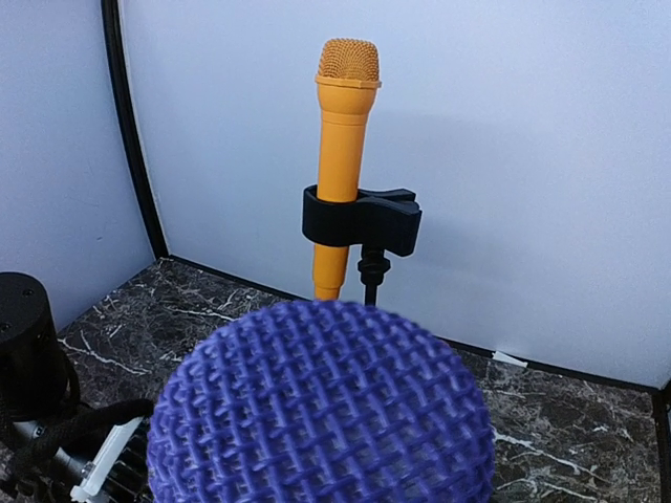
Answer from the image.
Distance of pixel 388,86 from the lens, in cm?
Around 44.0 cm.
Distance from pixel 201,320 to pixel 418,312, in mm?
Around 402 mm.
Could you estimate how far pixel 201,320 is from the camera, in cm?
It's 65.3 cm away.
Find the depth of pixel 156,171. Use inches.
30.1 in from the camera.
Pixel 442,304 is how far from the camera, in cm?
Looks like 56.5 cm.
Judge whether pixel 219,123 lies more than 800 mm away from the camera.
Nope
